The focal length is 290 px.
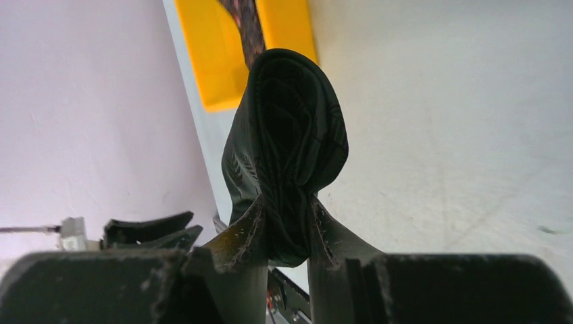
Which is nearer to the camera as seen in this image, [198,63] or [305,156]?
[305,156]

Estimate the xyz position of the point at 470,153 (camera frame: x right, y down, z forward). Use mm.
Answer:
(131, -6, 209)

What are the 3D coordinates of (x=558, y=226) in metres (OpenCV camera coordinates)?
(0.167, 0.040, 0.178)

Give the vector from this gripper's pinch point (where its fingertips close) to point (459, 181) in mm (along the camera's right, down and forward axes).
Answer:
(132, -3, 72)

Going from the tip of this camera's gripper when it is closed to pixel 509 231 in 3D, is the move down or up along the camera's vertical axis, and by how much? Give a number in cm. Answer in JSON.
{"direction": "down", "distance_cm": 3.1}

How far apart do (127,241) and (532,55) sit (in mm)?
505

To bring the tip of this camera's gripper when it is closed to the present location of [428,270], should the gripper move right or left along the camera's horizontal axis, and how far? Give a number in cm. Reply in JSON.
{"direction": "right", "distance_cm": 1.6}

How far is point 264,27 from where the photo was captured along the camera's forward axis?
262 mm

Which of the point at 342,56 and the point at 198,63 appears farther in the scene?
the point at 198,63

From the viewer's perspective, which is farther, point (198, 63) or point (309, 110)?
point (198, 63)

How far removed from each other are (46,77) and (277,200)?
77.7cm

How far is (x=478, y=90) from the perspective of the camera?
0.192 metres

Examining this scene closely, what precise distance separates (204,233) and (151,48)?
0.558 metres

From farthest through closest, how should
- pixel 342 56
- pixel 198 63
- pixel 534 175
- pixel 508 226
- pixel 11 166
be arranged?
pixel 11 166
pixel 198 63
pixel 342 56
pixel 508 226
pixel 534 175

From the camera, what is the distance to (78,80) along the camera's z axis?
680 mm

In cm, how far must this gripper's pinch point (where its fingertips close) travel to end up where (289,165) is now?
2.1

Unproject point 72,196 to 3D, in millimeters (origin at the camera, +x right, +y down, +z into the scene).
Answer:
(-532, 85, 707)

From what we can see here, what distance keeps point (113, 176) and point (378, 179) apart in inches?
28.15

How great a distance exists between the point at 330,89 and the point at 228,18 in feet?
1.209

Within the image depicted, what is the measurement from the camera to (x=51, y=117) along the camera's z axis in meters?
0.662

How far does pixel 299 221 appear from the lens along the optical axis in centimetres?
12.8

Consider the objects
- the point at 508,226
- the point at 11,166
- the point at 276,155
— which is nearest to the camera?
the point at 276,155

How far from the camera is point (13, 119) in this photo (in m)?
0.626

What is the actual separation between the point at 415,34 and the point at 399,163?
0.108 metres

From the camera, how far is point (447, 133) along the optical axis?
0.218 metres

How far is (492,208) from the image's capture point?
20.8 cm

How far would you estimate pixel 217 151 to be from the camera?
0.684 m
